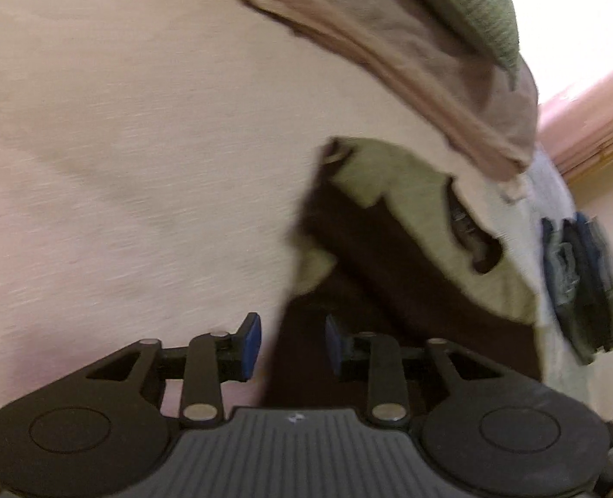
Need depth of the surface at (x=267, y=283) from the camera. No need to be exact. About 23 cm.
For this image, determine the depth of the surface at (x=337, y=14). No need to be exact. About 34 cm.
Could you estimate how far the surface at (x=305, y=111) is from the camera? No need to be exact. About 32 cm.
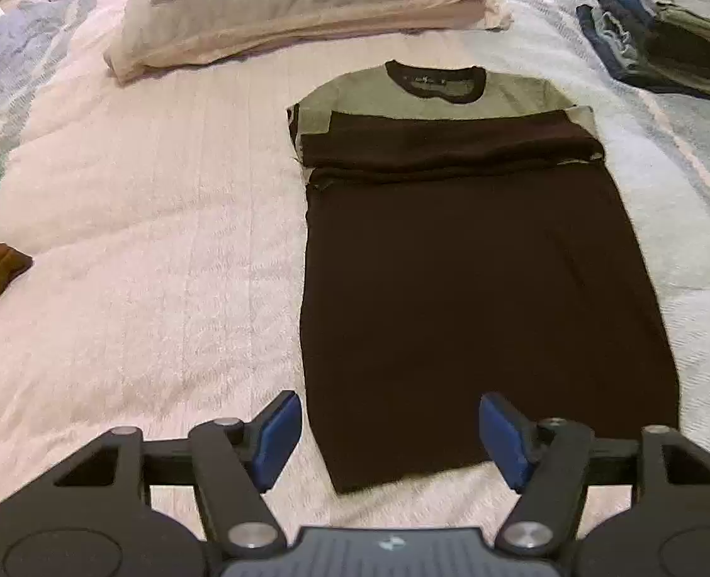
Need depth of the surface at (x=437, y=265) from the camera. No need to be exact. About 49 cm.
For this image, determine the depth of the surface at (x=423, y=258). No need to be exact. About 49 cm.
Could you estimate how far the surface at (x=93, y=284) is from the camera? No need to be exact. About 52 cm.
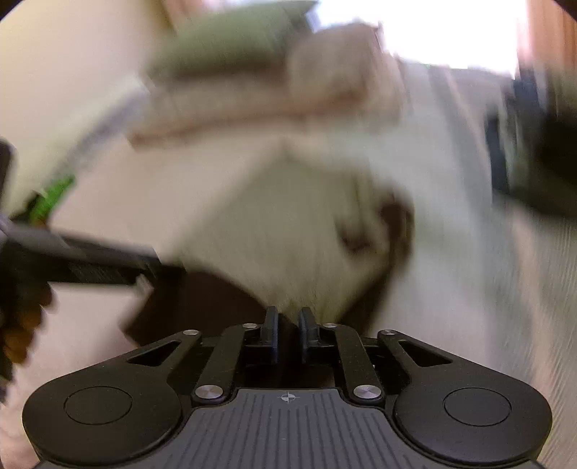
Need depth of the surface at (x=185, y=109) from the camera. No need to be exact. About 56 cm.
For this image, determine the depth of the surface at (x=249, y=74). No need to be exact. About 47 cm.
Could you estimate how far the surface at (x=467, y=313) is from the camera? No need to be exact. About 17 cm.
